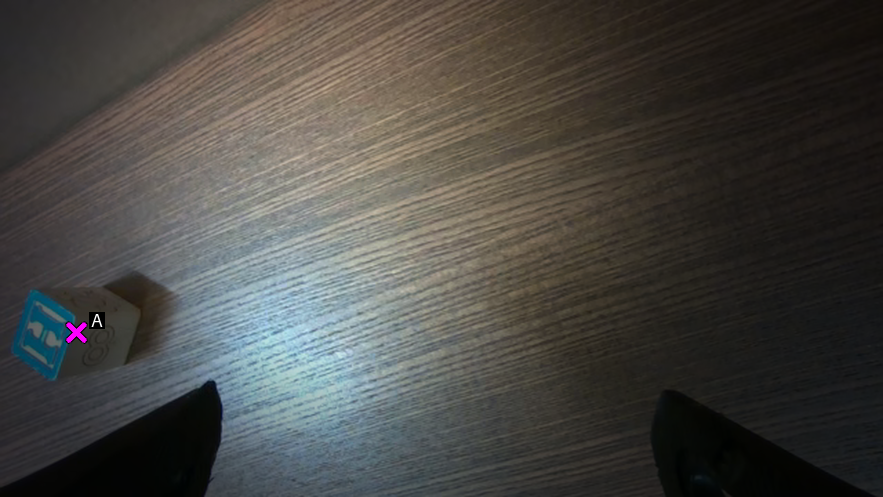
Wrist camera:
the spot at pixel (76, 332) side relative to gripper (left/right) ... left
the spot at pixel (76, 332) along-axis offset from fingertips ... 7.4 cm
